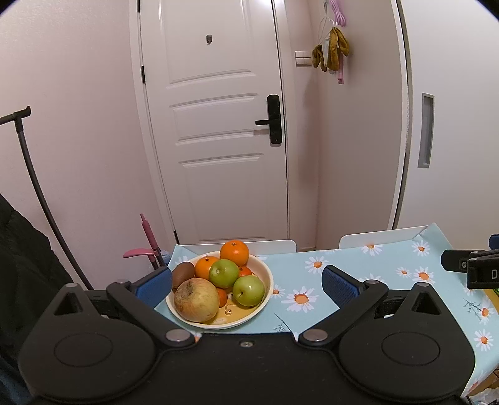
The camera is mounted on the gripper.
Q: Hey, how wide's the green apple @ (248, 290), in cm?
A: 5.3
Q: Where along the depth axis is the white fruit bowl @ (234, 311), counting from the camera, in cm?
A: 38.6
